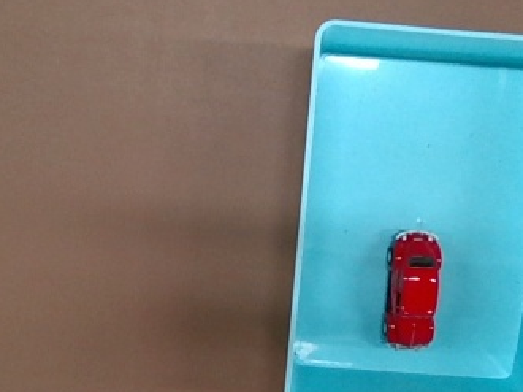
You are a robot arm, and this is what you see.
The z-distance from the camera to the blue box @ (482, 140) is 0.56 m.
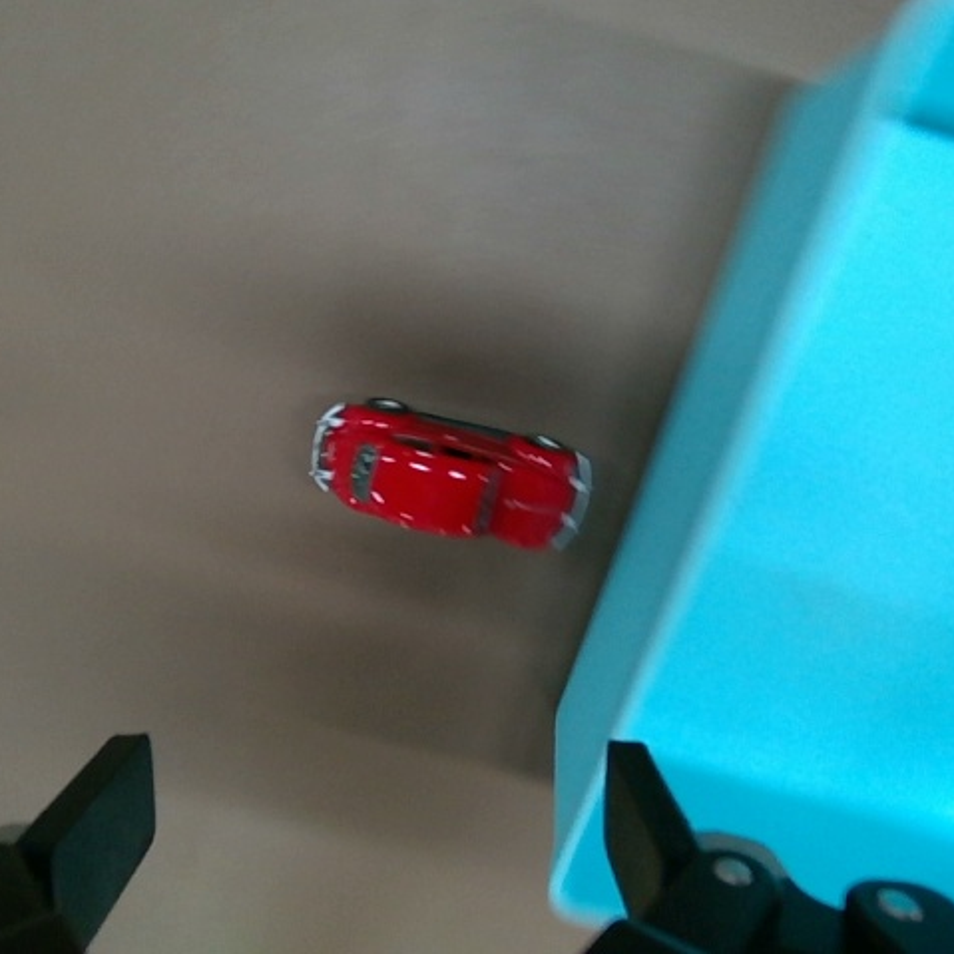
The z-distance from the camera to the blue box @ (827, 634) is 0.35 m.
